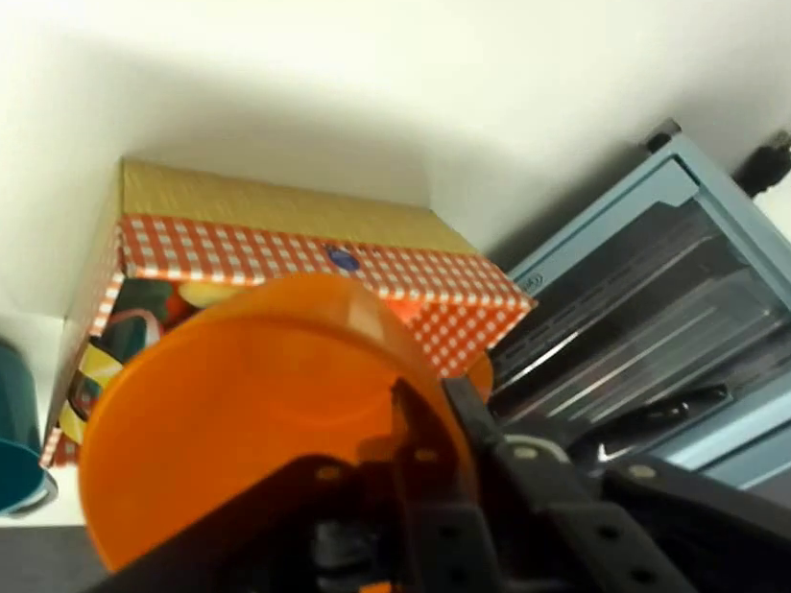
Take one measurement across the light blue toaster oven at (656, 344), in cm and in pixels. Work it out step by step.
Physical size ≈ 20.9 cm
Endpoints: (555, 236), (777, 472)
Size in pixels = sqrt((777 - 555)^2 + (472 - 236)^2) = 324 px
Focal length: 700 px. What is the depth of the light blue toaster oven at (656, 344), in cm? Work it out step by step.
Distance from the camera = focal length * physical size / size in pixels = 700 * 20.9 / 324 = 45.2 cm
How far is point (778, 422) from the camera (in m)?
0.417
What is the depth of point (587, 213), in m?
0.495
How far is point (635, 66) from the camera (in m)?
0.429
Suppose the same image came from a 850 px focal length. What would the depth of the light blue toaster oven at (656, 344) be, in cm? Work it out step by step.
Distance from the camera = focal length * physical size / size in pixels = 850 * 20.9 / 324 = 54.8 cm
